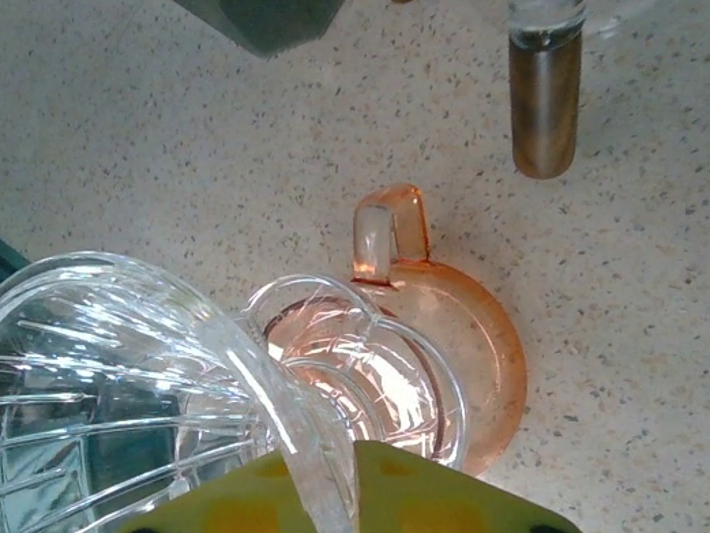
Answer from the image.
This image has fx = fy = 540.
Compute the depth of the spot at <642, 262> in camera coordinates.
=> about 21.9 cm
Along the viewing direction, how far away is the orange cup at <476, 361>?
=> about 24.5 cm
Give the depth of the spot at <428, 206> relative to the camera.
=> about 25.5 cm
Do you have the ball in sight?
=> nope
